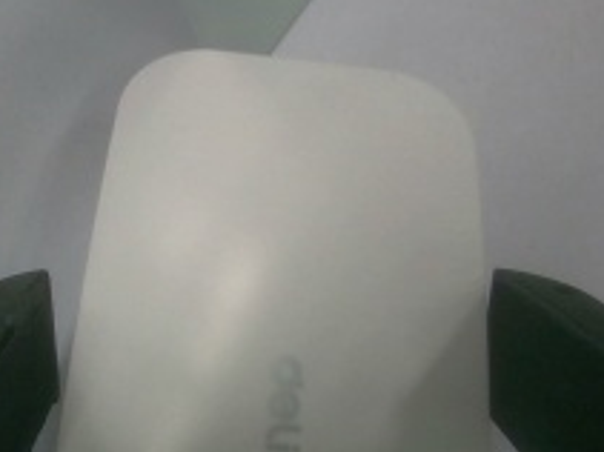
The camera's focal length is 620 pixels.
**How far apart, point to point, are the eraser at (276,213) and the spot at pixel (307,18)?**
Best guess: 72 millimeters.

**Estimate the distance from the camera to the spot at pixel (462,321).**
Approximately 94 millimeters.

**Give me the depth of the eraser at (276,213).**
The eraser at (276,213) sits about 92 millimeters away.

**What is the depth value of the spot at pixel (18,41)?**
The spot at pixel (18,41) sits about 134 millimeters away.

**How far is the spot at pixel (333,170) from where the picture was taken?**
I'd estimate 96 millimeters.

